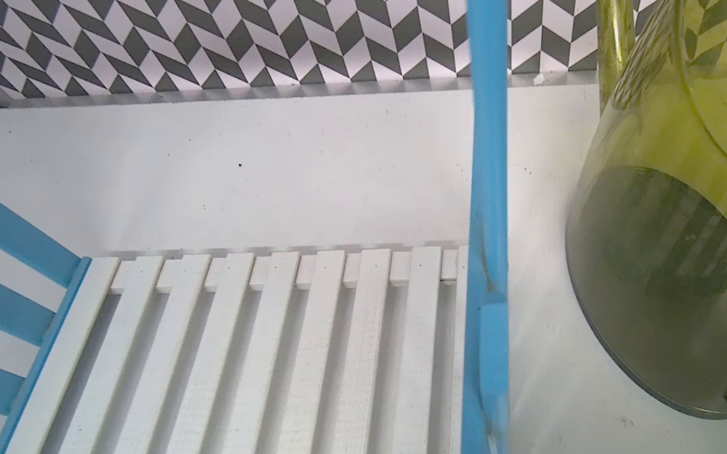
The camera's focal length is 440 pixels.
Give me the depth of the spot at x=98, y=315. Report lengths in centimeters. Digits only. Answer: 32.2
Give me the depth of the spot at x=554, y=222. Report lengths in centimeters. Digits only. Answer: 29.1
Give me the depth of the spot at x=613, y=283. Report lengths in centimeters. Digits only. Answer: 21.0
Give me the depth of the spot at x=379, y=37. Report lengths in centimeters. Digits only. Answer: 39.4
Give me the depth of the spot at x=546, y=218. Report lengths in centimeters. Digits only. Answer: 29.4
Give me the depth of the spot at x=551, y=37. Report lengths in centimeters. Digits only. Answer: 36.1
